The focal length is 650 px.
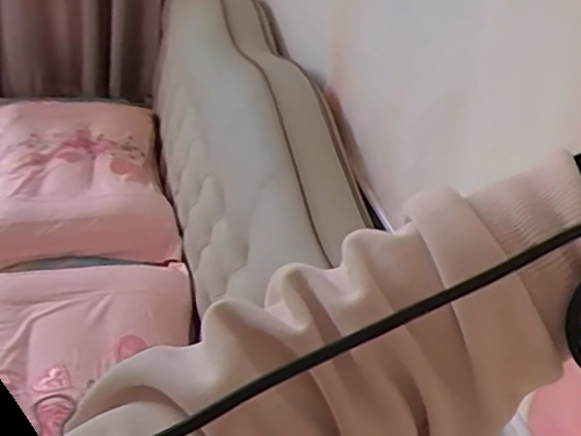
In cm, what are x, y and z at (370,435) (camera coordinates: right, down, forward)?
(3.2, 8.7, 25.9)

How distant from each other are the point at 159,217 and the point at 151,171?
0.21m

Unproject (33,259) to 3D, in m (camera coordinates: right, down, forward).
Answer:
(-0.518, 0.083, 1.319)

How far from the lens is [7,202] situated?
53.67 inches

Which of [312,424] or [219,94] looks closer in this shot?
[312,424]

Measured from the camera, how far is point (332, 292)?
10.44 inches

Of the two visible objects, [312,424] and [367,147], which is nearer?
[312,424]

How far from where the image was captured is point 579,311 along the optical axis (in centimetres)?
25.0

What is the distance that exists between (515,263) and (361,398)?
78 mm

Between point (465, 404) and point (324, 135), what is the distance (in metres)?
0.88

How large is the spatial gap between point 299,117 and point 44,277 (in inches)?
21.22

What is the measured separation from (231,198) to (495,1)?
52.8 centimetres

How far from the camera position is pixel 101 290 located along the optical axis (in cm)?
116.4

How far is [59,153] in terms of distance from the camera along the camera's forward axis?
4.981 ft

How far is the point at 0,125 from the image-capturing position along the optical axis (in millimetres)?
1605

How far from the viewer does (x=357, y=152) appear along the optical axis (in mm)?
1013

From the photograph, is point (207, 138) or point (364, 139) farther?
point (207, 138)

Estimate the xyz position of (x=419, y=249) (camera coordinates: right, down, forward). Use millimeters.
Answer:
(53, 13, 264)

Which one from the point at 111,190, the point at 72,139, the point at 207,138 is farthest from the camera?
the point at 72,139

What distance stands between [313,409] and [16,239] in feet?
3.93

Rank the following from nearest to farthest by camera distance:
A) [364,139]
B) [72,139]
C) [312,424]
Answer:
[312,424]
[364,139]
[72,139]

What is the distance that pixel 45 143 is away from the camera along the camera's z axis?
1544 mm

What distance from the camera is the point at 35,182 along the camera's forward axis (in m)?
1.42
